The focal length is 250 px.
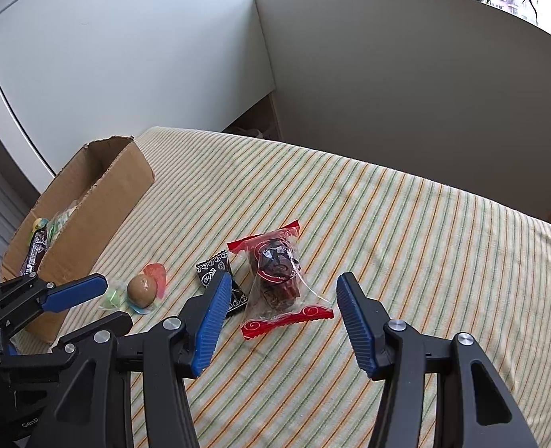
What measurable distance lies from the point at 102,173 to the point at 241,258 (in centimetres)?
31.7

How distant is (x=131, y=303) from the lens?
178 millimetres

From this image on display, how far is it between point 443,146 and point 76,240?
2.434 feet

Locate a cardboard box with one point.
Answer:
(117, 189)

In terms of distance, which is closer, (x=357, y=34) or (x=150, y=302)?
(x=150, y=302)

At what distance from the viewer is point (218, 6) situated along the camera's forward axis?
0.39 metres

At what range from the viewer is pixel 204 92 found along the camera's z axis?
486mm

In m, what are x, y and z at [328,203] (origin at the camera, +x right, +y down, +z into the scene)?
(0.045, -0.018, 0.204)

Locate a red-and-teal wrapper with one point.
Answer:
[143,289]

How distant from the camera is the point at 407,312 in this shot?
0.14 meters

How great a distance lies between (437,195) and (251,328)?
0.604 feet

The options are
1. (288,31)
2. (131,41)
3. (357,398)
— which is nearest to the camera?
(357,398)

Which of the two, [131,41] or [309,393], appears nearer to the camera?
[309,393]

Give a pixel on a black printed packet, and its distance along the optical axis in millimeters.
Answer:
[221,276], 107 millimeters

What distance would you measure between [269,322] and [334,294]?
4.8 centimetres

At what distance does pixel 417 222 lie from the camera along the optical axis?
17.4 centimetres

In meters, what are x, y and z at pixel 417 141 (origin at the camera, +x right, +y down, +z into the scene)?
(0.376, -0.215, 0.547)

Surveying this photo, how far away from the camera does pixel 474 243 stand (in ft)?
0.49

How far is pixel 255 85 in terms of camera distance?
0.61m

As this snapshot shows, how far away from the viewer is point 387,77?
465mm
